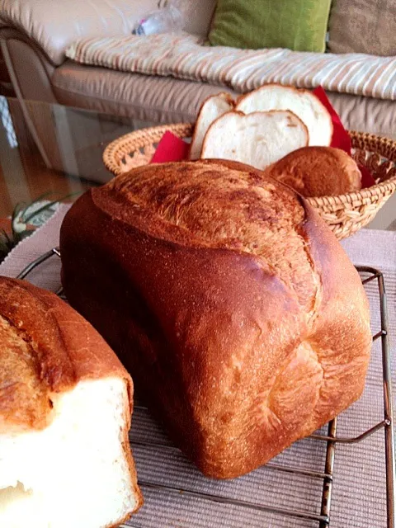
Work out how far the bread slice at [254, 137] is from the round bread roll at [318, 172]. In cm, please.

11.2 centimeters

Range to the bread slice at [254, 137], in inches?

32.7 inches

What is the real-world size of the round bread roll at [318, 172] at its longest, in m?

0.087 meters

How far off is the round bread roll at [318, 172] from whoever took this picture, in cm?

74.4 centimeters

